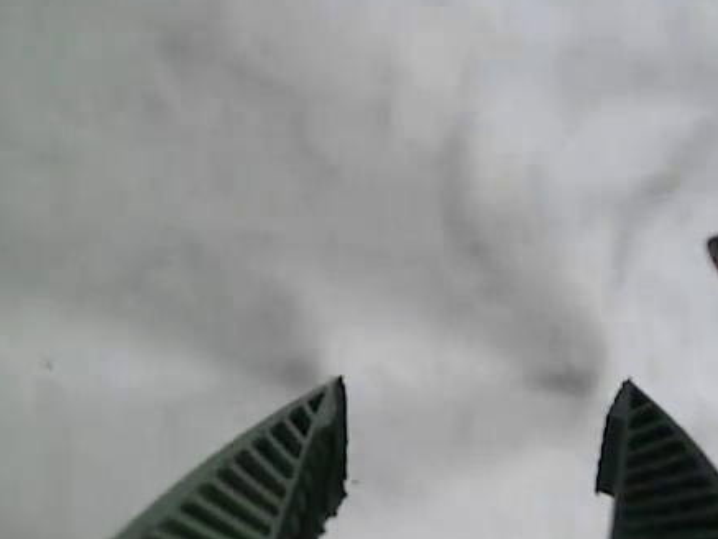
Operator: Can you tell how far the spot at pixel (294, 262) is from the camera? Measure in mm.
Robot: 118
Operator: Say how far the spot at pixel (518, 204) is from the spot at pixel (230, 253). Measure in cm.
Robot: 4.5
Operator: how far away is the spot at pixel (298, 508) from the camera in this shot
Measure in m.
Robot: 0.101
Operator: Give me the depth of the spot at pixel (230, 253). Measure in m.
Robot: 0.117
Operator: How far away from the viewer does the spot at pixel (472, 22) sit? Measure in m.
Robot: 0.097
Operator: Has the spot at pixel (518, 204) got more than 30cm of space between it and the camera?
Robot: No
